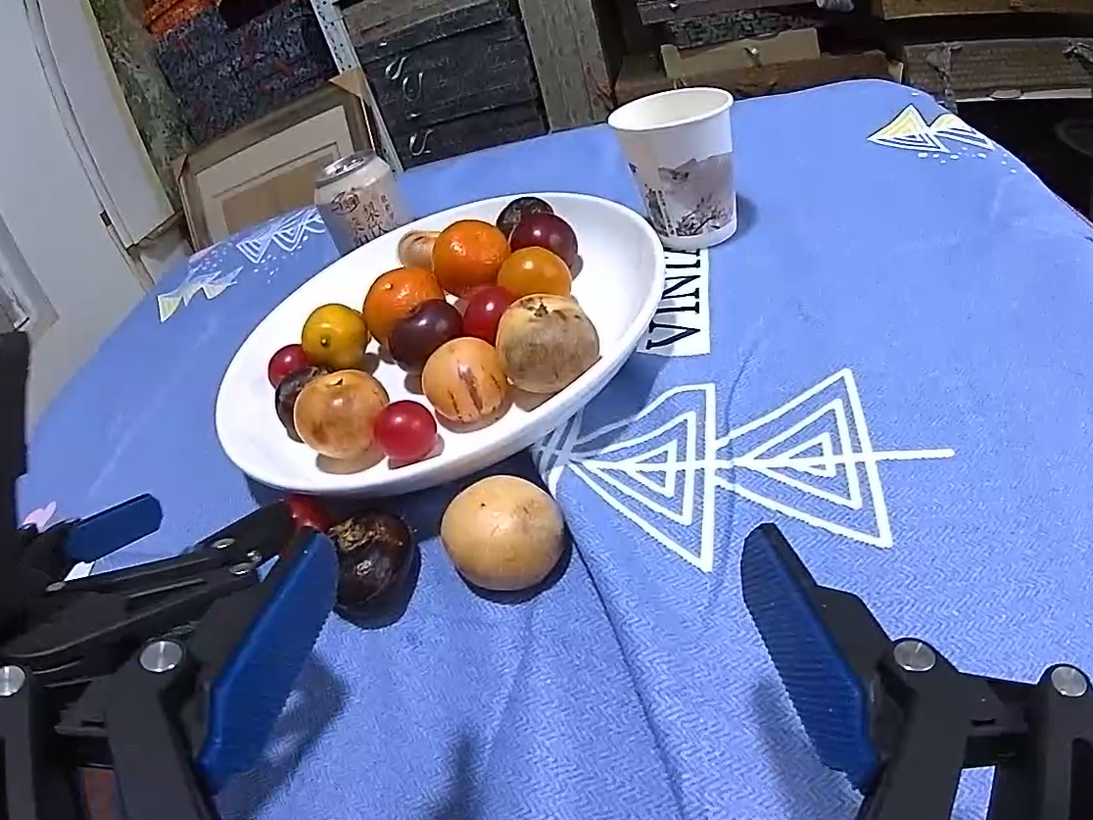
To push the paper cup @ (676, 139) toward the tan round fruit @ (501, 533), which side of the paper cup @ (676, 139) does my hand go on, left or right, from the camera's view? right
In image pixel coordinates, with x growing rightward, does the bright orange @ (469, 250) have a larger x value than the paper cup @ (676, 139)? no
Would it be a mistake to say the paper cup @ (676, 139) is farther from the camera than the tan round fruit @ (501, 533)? no
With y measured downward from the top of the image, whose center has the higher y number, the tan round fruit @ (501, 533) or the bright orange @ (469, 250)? the tan round fruit
